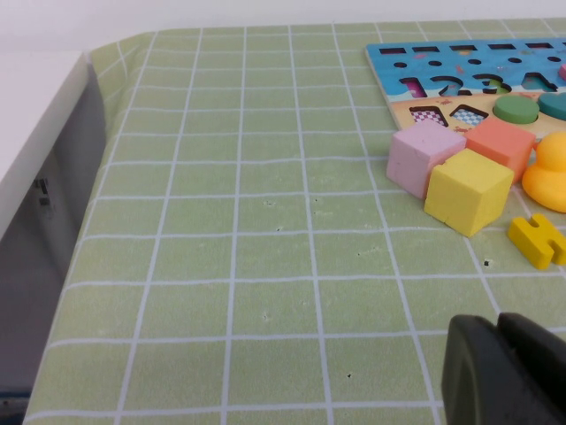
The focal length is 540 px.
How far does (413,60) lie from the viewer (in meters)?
0.560

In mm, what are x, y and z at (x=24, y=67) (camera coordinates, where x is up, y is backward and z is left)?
(168, -608, 291)

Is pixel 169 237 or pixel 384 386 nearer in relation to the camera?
pixel 384 386

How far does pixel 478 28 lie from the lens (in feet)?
2.064

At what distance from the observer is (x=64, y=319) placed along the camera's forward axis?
11.50 inches

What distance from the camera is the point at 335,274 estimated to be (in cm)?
32.0

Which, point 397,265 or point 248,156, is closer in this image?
point 397,265

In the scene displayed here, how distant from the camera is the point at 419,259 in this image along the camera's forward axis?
332 mm

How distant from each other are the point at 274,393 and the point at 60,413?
9.8 centimetres

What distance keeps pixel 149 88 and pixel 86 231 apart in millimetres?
207

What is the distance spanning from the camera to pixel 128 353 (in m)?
0.275

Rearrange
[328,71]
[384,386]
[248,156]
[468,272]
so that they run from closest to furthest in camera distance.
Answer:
1. [384,386]
2. [468,272]
3. [248,156]
4. [328,71]

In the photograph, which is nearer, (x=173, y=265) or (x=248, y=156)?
(x=173, y=265)

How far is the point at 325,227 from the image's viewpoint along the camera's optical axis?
1.161ft

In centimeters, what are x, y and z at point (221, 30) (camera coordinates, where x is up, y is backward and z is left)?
(21.7, -62.5, 7.3)

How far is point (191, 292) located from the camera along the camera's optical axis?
0.308 m

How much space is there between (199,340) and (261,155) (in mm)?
184

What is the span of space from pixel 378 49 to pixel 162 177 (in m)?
0.303

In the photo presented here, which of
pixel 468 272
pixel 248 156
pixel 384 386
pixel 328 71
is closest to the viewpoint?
pixel 384 386

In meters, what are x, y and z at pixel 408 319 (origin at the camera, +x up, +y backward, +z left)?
(-0.055, -0.294, -0.068)

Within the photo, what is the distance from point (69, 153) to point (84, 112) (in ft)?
0.186

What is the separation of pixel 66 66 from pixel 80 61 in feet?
0.082

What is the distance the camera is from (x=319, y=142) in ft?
1.440
